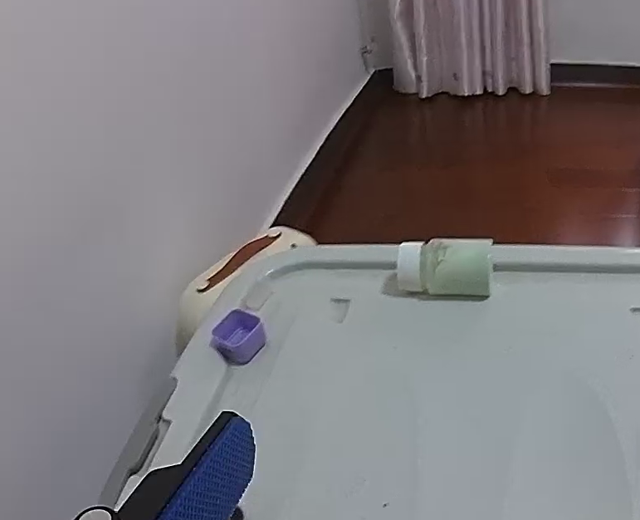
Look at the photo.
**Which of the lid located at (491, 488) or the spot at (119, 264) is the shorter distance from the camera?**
lid located at (491, 488)

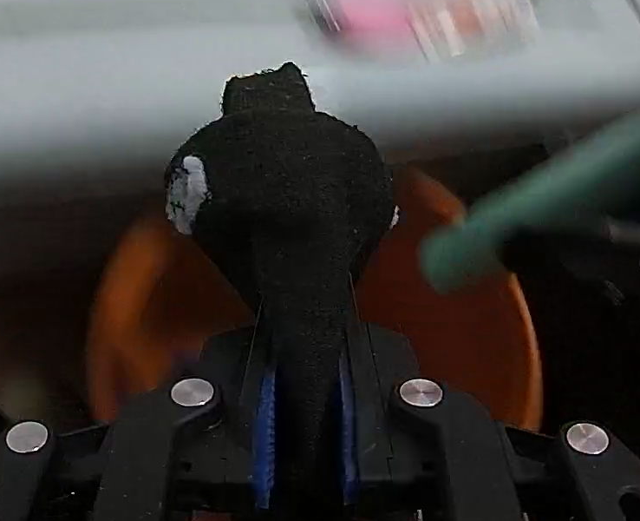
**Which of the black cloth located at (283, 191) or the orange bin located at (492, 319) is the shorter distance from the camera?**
black cloth

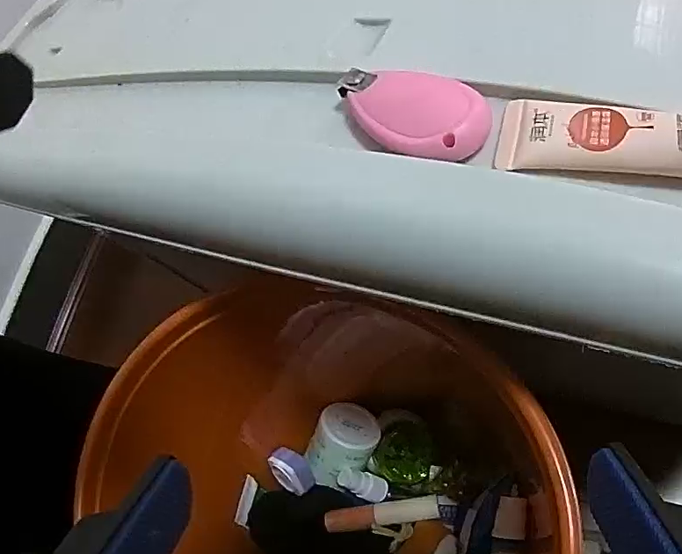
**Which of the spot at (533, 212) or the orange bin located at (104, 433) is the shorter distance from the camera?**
spot at (533, 212)

